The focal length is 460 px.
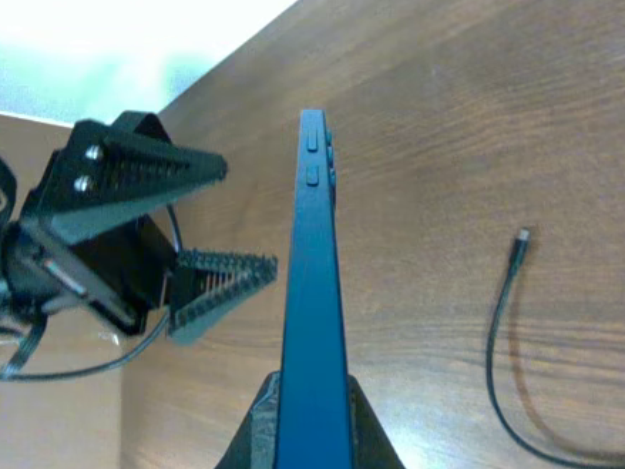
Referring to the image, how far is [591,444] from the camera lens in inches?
11.14

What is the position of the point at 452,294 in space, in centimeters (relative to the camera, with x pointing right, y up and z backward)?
(11.2, -4.8, -36.8)

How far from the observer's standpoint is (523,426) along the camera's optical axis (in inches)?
12.44

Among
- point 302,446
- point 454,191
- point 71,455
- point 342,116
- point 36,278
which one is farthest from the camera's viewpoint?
point 71,455

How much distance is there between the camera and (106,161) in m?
0.225

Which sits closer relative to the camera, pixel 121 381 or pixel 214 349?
pixel 214 349

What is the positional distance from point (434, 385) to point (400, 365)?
3.7 centimetres

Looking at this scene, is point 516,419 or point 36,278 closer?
point 36,278

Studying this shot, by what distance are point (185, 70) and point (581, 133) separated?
23.83 inches

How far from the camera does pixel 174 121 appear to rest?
2.745 ft

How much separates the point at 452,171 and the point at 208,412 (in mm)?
483

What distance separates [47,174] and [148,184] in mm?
46

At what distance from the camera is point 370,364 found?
0.428 meters

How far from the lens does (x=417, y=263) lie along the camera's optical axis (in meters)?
0.397

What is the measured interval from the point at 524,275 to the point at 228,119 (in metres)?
0.490

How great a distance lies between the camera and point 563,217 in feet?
1.006

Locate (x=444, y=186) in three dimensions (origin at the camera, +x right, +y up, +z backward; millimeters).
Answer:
(110, 40, -382)

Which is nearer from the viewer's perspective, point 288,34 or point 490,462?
point 490,462

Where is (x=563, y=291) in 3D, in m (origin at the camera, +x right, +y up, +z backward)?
(0.167, -0.038, -0.303)

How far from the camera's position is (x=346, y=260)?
1.526 feet

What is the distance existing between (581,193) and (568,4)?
0.439 ft

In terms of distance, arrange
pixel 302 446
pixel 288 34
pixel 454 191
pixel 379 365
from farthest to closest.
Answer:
pixel 288 34 > pixel 379 365 > pixel 454 191 > pixel 302 446

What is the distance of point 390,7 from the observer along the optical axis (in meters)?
0.446
